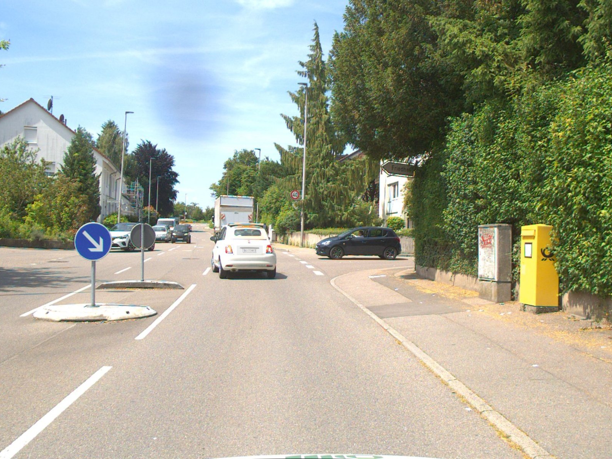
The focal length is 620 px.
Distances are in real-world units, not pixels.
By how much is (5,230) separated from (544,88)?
28.4 metres

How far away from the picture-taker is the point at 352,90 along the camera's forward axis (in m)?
14.4

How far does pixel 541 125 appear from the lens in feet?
31.8

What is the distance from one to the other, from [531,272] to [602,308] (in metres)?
1.30

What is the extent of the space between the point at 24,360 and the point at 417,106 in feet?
32.1

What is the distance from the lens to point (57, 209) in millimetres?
35394

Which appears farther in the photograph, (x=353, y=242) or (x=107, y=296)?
(x=353, y=242)

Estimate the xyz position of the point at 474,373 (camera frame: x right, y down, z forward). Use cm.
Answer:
(170, 139, 626)

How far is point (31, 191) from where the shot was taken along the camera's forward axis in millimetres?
34916

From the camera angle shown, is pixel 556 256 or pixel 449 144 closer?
pixel 556 256

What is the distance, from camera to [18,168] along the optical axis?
1379 inches

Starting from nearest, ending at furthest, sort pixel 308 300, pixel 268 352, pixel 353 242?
pixel 268 352, pixel 308 300, pixel 353 242

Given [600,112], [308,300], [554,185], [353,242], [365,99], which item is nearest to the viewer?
[600,112]

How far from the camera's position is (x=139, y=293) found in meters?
13.7

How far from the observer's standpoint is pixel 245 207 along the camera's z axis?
46.8 m

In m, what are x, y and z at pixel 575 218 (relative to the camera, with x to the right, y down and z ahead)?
(3.88, -0.15, 8.90)

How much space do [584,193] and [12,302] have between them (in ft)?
33.6

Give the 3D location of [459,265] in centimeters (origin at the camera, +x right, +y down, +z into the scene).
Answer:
(339, 76, 1362)

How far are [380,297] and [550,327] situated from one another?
15.8 ft

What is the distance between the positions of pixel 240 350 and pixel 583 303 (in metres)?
5.15

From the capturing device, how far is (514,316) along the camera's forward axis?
9401mm

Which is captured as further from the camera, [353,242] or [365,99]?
[353,242]

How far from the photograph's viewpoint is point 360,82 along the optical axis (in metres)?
14.8
